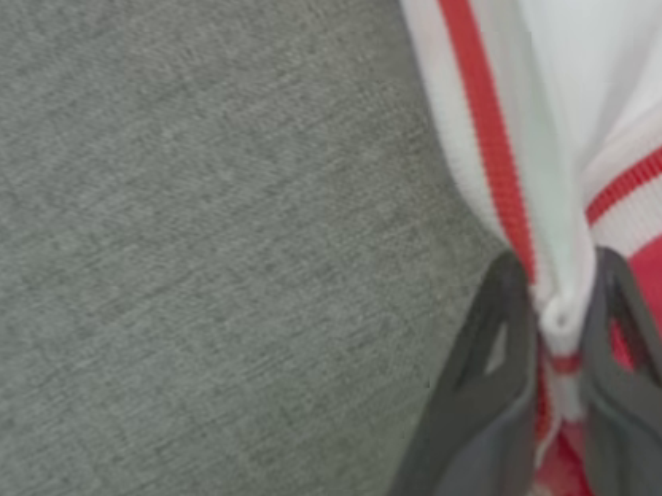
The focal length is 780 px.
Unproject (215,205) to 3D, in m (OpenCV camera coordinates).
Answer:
(-0.019, -0.008, 0.148)

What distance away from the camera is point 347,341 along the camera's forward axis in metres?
0.15

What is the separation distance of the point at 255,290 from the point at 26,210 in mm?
43

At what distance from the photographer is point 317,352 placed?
0.482 feet

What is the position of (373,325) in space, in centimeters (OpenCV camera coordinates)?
(0.8, 1.4, 14.4)

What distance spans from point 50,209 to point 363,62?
0.06m

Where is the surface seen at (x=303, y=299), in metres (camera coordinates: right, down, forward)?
(-0.004, 0.009, 0.146)

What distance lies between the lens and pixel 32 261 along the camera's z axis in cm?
15.5

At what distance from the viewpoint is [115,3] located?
0.488 feet

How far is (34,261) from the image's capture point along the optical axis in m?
0.15

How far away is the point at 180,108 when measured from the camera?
0.485 feet

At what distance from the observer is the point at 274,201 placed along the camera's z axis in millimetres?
146

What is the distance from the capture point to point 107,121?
0.494ft

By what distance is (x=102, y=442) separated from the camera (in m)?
0.16

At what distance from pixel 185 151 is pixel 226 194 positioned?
0.01 metres
